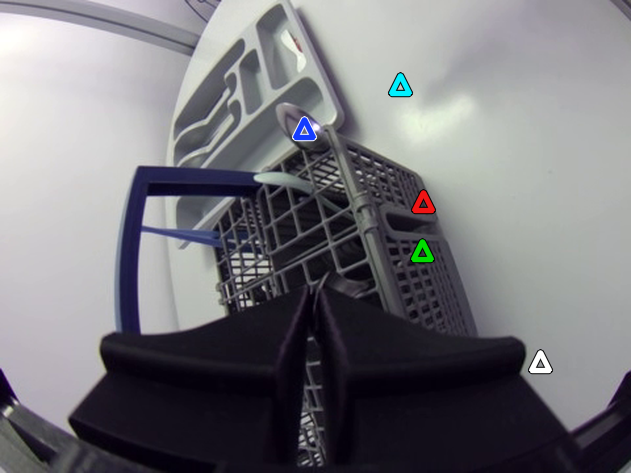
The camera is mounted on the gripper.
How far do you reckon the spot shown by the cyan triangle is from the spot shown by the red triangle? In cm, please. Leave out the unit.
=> 12.4
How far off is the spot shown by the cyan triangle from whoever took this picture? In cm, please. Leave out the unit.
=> 25.5
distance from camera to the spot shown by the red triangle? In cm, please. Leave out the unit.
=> 22.4
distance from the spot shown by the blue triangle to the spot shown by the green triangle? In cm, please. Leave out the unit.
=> 10.5
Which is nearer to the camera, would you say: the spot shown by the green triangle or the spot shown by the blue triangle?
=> spot shown by the blue triangle
